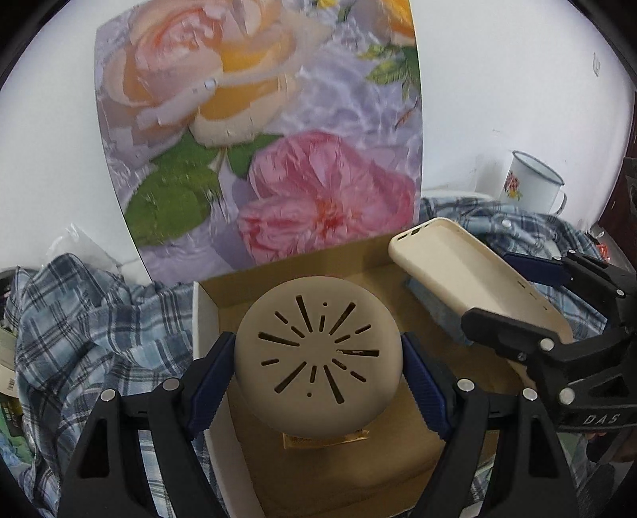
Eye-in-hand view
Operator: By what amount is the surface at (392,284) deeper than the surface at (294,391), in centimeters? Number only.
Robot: 12.2
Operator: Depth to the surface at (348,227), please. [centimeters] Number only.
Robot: 23.6
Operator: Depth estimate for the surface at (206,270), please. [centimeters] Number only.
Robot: 22.2
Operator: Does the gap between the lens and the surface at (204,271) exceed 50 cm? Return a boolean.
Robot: False
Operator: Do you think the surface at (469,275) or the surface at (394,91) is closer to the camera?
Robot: surface at (469,275)
